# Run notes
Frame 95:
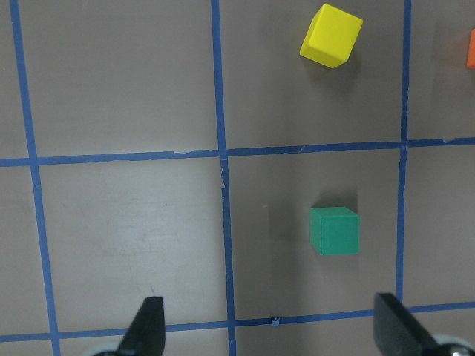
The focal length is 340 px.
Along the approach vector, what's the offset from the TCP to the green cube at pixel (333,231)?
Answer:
10.0 inches
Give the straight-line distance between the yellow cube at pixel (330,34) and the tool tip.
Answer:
12.9 inches
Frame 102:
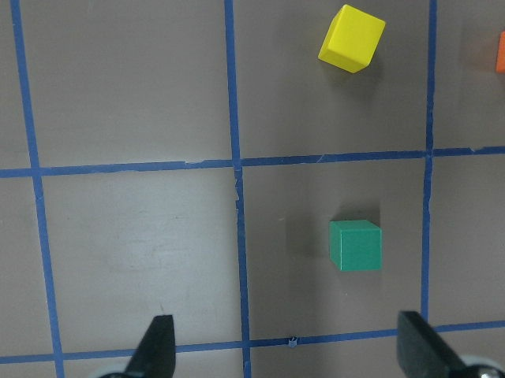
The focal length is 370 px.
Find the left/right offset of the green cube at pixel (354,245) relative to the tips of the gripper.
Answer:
3.9 inches to the right
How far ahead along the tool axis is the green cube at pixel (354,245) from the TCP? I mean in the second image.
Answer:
10.0 inches
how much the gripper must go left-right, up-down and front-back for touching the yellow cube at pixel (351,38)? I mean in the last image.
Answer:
3.5 inches to the right / 7.5 inches up / 9.8 inches forward
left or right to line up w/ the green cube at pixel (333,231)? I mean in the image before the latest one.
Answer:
right
